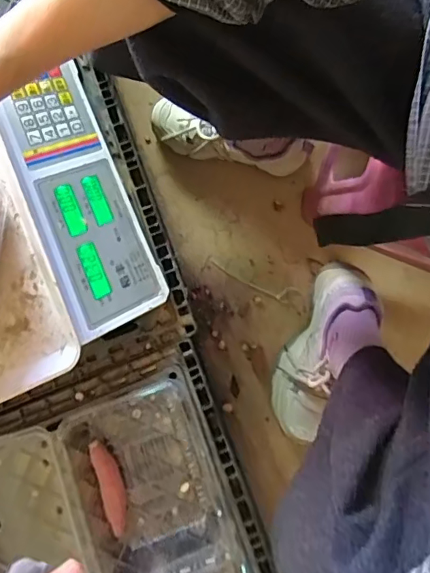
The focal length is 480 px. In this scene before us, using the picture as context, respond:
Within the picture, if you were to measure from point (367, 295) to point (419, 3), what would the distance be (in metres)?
0.42

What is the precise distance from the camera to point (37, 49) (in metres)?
0.28

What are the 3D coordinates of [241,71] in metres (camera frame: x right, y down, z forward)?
(0.022, -0.174, 0.364)

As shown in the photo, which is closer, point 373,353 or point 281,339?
point 373,353

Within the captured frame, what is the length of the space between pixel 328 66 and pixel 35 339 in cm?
35.9

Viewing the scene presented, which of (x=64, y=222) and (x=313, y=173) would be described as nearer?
(x=64, y=222)

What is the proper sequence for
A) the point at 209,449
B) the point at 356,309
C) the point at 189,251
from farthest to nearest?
the point at 189,251 > the point at 356,309 > the point at 209,449

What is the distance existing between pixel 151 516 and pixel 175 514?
0.03 meters

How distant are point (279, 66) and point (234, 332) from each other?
522 millimetres

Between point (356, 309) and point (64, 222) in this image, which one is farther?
point (356, 309)

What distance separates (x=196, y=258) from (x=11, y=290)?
1.255 feet

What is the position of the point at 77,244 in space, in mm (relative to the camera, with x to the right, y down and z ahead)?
(-145, -48, 509)

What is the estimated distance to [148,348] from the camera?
59.8 centimetres

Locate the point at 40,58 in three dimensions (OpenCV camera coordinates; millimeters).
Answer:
(-115, -147, 282)

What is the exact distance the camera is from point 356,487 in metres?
0.47

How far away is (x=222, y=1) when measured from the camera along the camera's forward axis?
0.26 meters

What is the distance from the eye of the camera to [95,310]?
518mm

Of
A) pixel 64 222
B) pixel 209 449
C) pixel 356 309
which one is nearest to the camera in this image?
pixel 64 222

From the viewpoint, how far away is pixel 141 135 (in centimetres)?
75.9

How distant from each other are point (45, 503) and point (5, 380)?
0.635 ft

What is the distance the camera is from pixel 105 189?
53.6cm

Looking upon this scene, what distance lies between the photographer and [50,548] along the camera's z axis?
0.62 metres

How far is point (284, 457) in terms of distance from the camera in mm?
853
